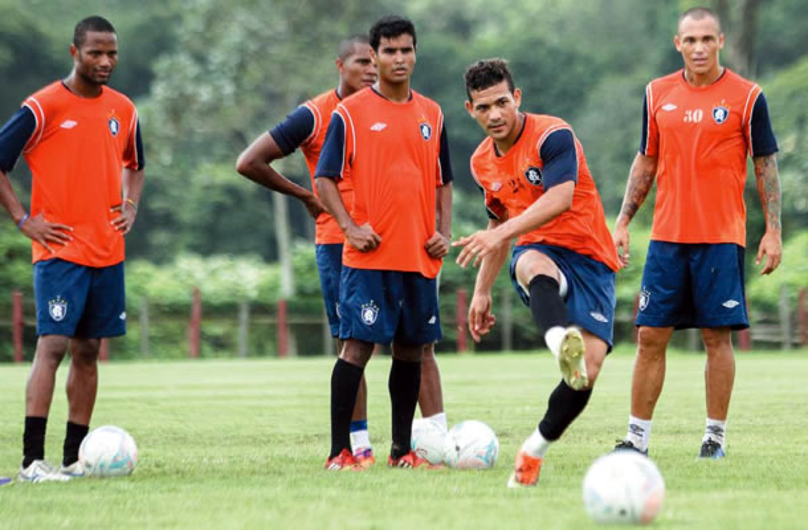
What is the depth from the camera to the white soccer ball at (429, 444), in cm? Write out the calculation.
Edge pixels: (430, 419), (430, 463)
Real size across the line of sight ≈ 26.9 cm
Apparent size = 463 − 419 = 44 px
Focal length ≈ 2800 px
Depth = focal length × real size ÷ apparent size = 2800 × 26.9 ÷ 44 = 1711.8 cm
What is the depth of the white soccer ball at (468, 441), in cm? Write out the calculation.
Edge pixels: (445, 444), (499, 444)
Real size across the line of sight ≈ 32.1 cm
Apparent size = 499 − 445 = 54 px
Depth = focal length × real size ÷ apparent size = 2800 × 32.1 ÷ 54 = 1664.4 cm
